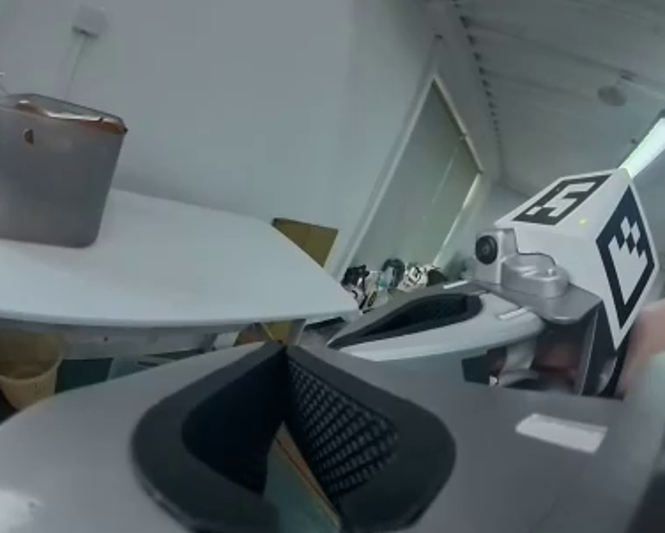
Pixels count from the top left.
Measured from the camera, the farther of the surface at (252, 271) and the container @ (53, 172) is the surface at (252, 271).
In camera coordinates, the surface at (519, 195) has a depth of 494.7 centimetres.
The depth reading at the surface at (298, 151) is 131.5 centimetres.
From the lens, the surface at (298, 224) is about 162.1 centimetres away.
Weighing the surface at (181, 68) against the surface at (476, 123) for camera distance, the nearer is the surface at (181, 68).
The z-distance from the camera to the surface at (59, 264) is 31.8 centimetres.
